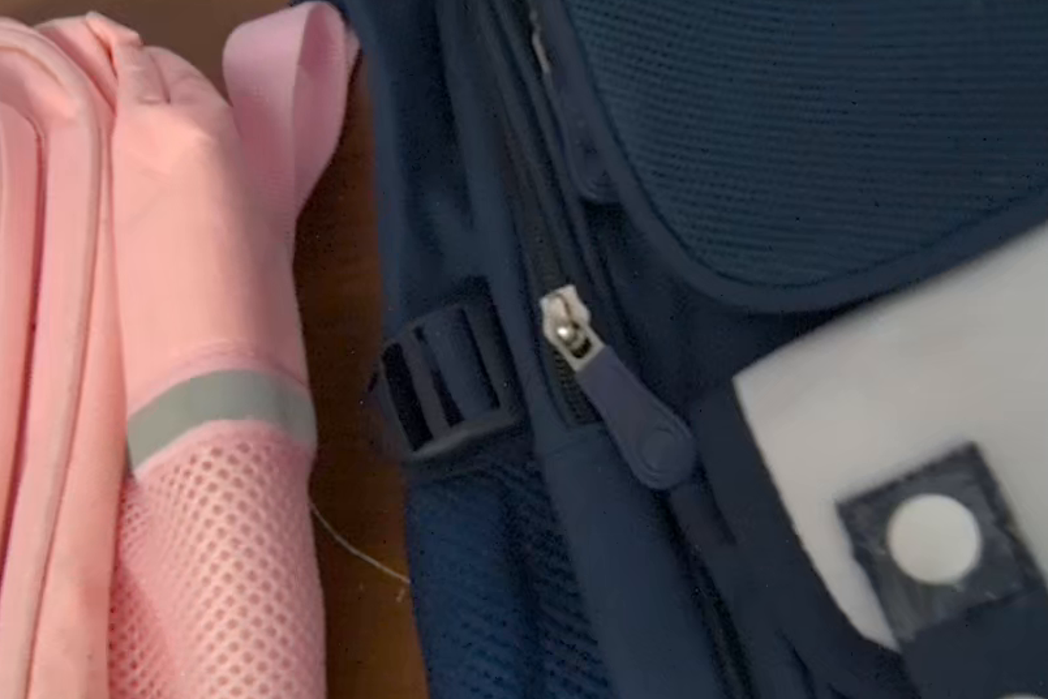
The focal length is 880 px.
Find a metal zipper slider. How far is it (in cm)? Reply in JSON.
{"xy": [639, 421], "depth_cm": 18.5}
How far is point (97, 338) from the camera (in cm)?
20.9
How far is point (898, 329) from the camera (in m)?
0.17
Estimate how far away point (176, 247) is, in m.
0.21
